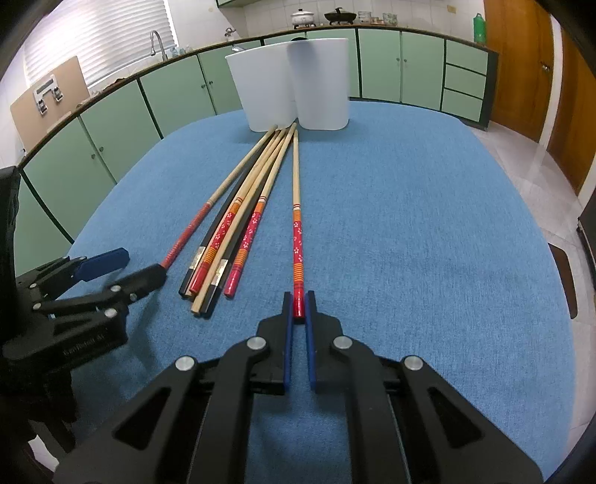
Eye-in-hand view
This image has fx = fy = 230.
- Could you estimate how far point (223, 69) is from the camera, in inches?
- roughly 53.6 in
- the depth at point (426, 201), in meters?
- roughly 0.167 m
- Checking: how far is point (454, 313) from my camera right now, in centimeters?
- roughly 10.8 cm
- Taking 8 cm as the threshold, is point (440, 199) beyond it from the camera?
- yes
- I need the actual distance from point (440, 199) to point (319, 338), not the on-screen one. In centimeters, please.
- roughly 15.9 cm
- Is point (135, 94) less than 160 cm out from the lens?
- yes
